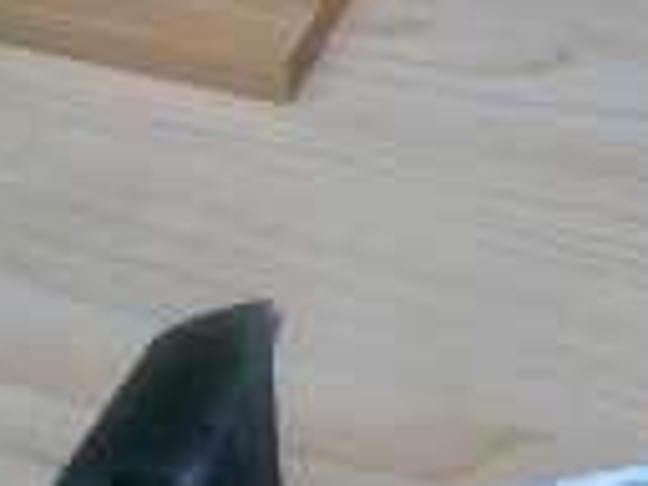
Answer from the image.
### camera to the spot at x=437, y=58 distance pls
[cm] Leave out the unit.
23.3

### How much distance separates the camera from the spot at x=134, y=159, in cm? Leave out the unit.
21.4

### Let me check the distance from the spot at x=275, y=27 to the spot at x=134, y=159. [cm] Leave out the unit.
3.9

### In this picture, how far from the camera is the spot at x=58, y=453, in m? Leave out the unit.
0.166

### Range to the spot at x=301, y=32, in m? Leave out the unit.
0.223

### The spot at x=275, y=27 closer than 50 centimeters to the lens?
Yes.

